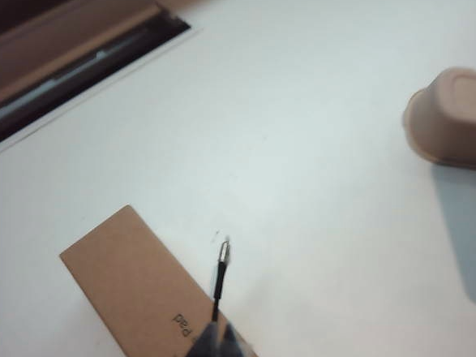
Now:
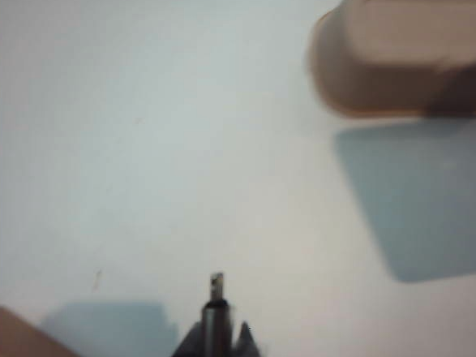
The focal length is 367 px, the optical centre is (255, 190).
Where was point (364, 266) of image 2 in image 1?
[438, 283]
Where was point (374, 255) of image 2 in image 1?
[449, 276]
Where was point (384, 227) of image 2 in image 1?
[461, 255]
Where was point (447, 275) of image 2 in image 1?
out of view
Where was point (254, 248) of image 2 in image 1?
[340, 248]
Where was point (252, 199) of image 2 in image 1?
[345, 211]
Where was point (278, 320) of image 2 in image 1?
[353, 309]
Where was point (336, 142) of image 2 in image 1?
[423, 180]
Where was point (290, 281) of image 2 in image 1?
[368, 280]
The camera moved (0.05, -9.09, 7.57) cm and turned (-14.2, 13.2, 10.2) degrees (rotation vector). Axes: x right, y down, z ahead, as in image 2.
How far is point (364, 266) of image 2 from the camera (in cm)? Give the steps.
Match in image 1: (438, 283)
Lens distortion: small
Without the rotation = (438, 283) rotated by (14.2, -13.2, -10.2) degrees = (344, 163)
Disparity in y = 163 - 266 = -103 px
Pixels from centre = 163 - 190 = -27 px
Depth = (focal length · move down - pixels from centre · move ahead) / disparity = (367 · (-9.09) - (-27) · 7.57) / (-103) = (-3336.03 - (-204.39)) / (-103) = -3131.64 / (-103) = 30.4 cm
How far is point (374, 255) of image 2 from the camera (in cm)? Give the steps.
Match in image 1: (449, 276)
Lens distortion: small
Without the rotation = (449, 276) rotated by (14.2, -13.2, -10.2) degrees = (352, 155)
Disparity in y = 155 - 255 = -100 px
Pixels from centre = 155 - 190 = -35 px
Depth = (focal length · move down - pixels from centre · move ahead) / disparity = (367 · (-9.09) - (-35) · 7.57) / (-100) = (-3336.03 - (-264.95)) / (-100) = -3071.08 / (-100) = 30.7 cm
